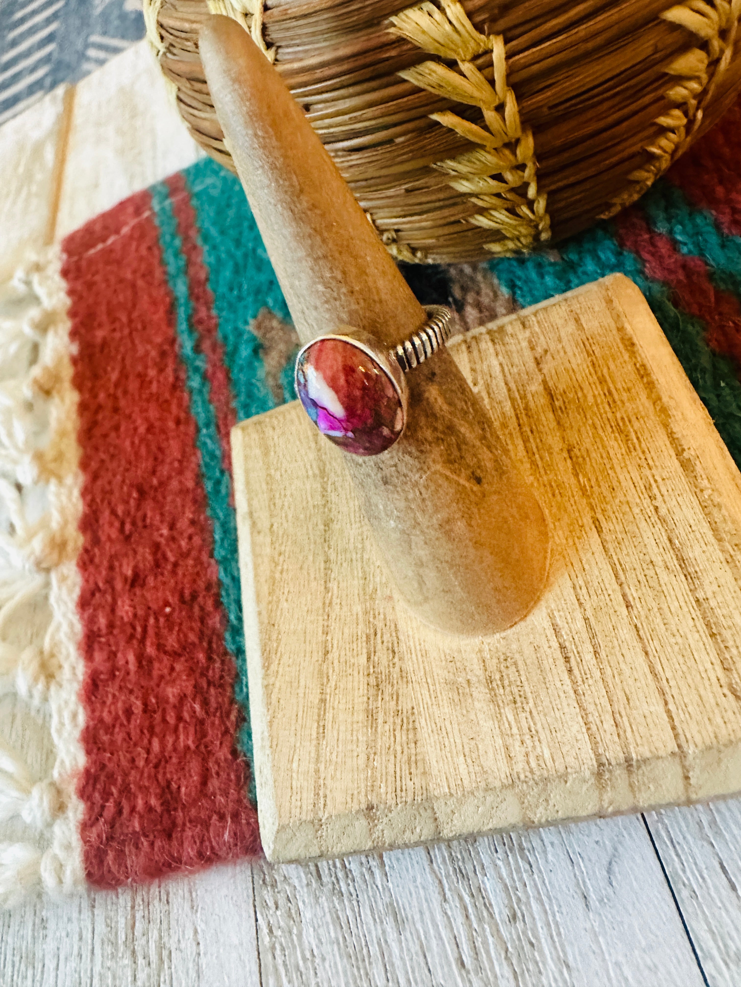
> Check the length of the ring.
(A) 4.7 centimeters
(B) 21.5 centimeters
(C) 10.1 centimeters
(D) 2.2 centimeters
(D)
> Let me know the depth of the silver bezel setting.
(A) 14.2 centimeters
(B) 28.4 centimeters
(A)
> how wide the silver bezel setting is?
1.2 centimeters
